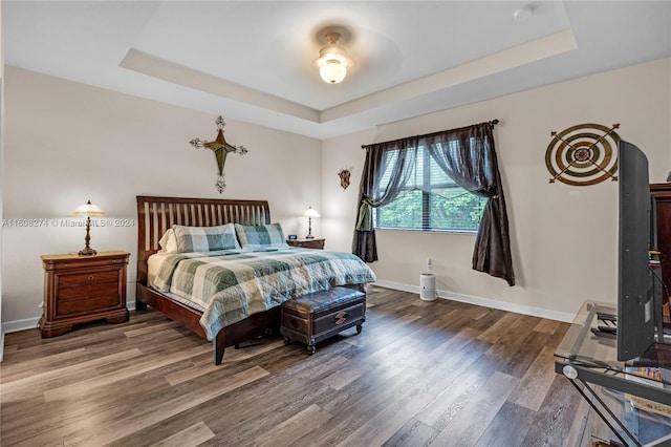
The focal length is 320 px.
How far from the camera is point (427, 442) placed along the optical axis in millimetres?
1664

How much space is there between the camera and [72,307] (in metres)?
3.10

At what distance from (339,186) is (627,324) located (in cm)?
502

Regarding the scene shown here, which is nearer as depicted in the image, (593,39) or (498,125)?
(593,39)

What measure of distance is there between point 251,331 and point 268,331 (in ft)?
0.61

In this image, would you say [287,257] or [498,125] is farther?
[498,125]

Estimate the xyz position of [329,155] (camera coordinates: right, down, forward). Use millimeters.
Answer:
(-107, -1252, 5980)

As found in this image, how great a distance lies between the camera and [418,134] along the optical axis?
469cm

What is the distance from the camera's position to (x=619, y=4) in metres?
2.26

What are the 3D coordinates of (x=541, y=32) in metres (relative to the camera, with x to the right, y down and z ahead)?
(1.80, -1.68, 2.83)

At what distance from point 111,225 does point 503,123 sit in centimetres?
481

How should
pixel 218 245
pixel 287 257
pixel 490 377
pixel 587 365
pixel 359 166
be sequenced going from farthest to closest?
pixel 359 166, pixel 218 245, pixel 287 257, pixel 490 377, pixel 587 365

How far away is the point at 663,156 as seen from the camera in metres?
3.01

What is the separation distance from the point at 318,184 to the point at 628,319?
5.34 metres

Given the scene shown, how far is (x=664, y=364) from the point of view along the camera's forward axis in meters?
1.09

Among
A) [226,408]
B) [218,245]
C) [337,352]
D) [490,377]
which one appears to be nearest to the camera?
[226,408]

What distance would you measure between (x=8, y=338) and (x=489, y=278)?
16.6 ft

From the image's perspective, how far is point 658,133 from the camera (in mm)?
3031

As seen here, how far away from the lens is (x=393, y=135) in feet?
16.4

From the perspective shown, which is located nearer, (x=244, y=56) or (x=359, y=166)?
(x=244, y=56)

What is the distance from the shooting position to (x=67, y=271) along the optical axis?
10.0ft

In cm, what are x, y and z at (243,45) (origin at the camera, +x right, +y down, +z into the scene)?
(-87, -168, 305)

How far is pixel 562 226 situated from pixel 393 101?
2.41 metres
